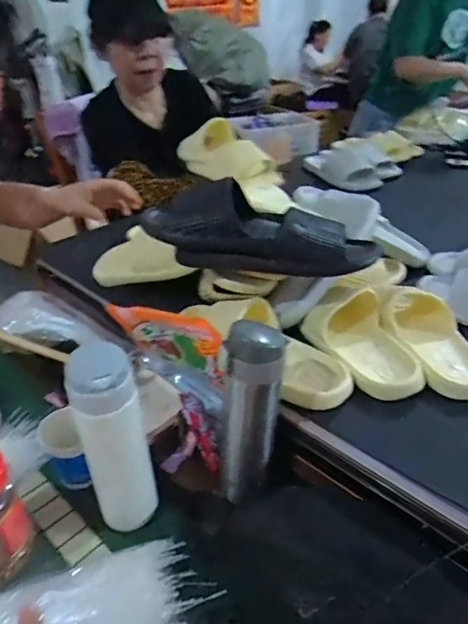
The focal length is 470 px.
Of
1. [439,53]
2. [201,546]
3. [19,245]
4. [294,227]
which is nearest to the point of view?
[201,546]

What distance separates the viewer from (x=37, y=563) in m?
0.503

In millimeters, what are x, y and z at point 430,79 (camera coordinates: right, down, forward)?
(701, -829, 1669)

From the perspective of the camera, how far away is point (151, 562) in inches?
18.58

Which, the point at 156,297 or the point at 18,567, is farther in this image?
the point at 156,297

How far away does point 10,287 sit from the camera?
256.7 centimetres

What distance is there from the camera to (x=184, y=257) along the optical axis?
2.098ft

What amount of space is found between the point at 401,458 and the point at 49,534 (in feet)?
1.323

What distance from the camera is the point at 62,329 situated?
2.871ft

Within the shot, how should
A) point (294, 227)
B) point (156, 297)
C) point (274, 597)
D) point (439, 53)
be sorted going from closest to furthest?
point (274, 597)
point (294, 227)
point (156, 297)
point (439, 53)

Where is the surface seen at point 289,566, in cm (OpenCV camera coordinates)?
(5.7, 26.2, 48.1)

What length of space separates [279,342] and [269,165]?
0.531 metres

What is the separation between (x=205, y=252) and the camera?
0.624 m

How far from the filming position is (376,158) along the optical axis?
52.32 inches

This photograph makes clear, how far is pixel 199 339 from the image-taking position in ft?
1.763

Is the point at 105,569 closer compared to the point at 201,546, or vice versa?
the point at 105,569

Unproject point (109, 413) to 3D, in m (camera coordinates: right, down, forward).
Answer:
(-0.118, 0.096, 0.441)

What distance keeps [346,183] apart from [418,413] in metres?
0.873

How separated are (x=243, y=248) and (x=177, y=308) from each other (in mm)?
235

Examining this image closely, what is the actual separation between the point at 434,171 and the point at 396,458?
0.886 meters

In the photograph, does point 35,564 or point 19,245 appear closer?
point 35,564

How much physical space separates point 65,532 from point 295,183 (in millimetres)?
1074

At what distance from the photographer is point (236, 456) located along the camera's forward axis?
0.537 meters
